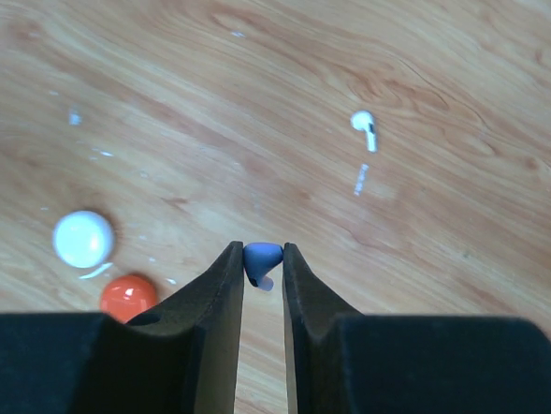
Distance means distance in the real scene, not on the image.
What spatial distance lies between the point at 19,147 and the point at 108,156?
8.5 cm

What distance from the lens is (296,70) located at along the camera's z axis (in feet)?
0.973

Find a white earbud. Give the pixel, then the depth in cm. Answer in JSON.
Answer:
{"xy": [364, 124], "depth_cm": 28.8}

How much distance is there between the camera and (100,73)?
31.1 centimetres

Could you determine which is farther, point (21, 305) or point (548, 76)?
point (21, 305)

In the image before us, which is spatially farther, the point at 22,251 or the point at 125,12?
the point at 22,251

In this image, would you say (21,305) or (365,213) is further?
(21,305)

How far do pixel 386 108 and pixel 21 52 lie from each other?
31.7 cm

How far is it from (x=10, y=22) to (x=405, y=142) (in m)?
0.352

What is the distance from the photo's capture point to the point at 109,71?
31.1 cm

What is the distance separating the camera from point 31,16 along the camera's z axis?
12.27 inches

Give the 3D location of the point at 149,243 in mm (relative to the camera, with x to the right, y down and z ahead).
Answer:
(-112, 32, 323)

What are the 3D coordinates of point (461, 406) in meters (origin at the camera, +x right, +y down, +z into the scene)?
(0.015, 0.016, 0.029)

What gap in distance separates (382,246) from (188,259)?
0.168 metres

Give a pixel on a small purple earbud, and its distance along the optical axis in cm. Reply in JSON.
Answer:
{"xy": [262, 258], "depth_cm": 14.1}

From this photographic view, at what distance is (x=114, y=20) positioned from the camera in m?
0.306

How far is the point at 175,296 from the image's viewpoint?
0.303 feet

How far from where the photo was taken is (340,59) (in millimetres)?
292

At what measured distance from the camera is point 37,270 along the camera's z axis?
0.336 m
